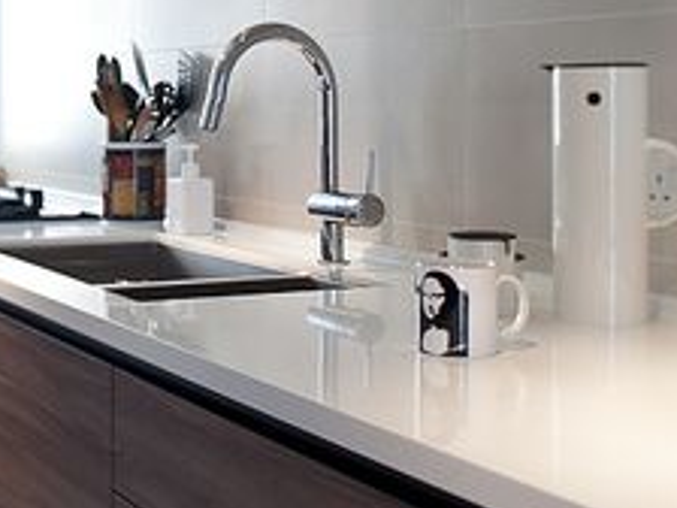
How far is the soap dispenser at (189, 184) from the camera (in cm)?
316.4
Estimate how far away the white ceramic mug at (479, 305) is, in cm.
170.1
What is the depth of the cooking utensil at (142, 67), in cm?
388.0
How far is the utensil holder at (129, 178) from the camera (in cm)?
348.2
